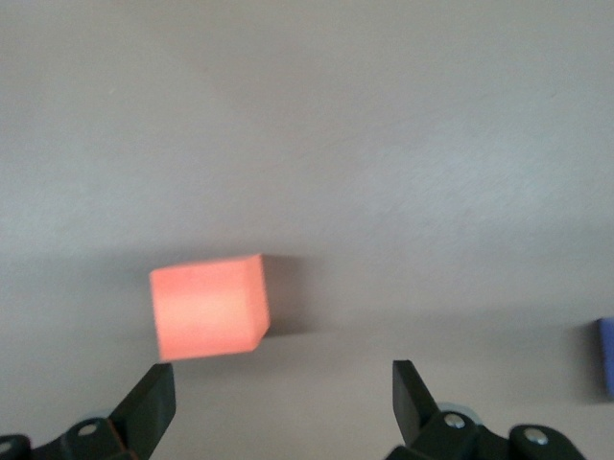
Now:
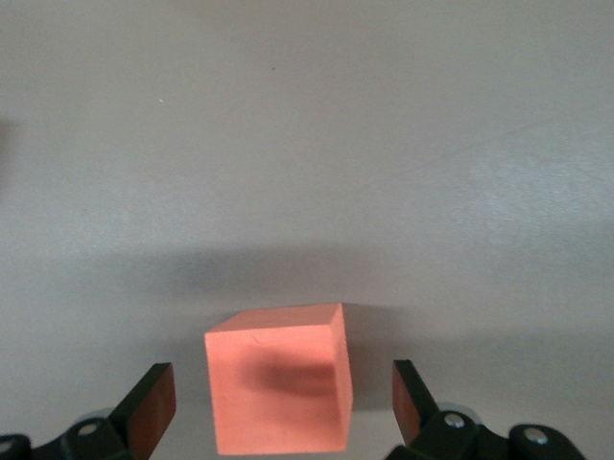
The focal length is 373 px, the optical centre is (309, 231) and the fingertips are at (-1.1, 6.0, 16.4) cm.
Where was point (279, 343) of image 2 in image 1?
[207, 274]
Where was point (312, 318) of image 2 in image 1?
[233, 260]
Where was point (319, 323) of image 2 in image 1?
[239, 260]
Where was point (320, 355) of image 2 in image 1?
[238, 282]
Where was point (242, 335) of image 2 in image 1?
[179, 271]
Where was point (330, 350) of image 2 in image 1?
[244, 279]
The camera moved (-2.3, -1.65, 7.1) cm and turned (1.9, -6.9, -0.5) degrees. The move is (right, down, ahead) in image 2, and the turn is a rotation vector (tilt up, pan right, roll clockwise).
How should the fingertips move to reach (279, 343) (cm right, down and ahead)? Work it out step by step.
Match in image 1: (207, 274)
Lens distortion: small
Corrected for the turn = (207, 274) rotated by (-1.9, 6.9, 0.5) degrees = (253, 285)
Shift in y = 285 - 343 = -58 px
Pixels from centre = 285 - 231 = 54 px
Depth = (focal length × move down - pixels from centre × move ahead) / shift = (373 × (-1.65) - 54 × 7.1) / (-58) = (-615.45 - 383.4) / (-58) = -998.85 / (-58) = 17.2 cm
Right of the camera = (x - centre x) × depth / focal length = (279 - 309) × 17.2 / 373 = -1.4 cm
Down from the camera = (y - centre y) × depth / focal length = (343 - 231) × 17.2 / 373 = 5.2 cm
From the fingertips = (right, down, depth) - fingertips = (-1.4, 5.2, 17.2) - (-1.1, 6.0, 16.4) = (-0.3, -0.8, 0.8) cm
Between the fingers? maybe
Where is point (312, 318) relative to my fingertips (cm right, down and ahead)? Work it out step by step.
Match in image 1: (233, 260)
Lens distortion: small
Corrected for the turn = (233, 260) rotated by (-1.9, 6.9, 0.5) degrees = (278, 271)
Shift in y = 271 - 318 = -47 px
Pixels from centre = 271 - 231 = 40 px
Depth = (focal length × move down - pixels from centre × move ahead) / shift = (373 × (-1.65) - 40 × 7.1) / (-47) = (-615.45 - 284) / (-47) = -899.45 / (-47) = 19.1 cm
Right of the camera = (x - centre x) × depth / focal length = (312 - 309) × 19.1 / 373 = 0.2 cm
Down from the camera = (y - centre y) × depth / focal length = (318 - 231) × 19.1 / 373 = 4.5 cm
From the fingertips = (right, down, depth) - fingertips = (0.2, 4.5, 19.1) - (-1.1, 6.0, 16.4) = (1.3, -1.5, 2.7) cm
Between the fingers? no
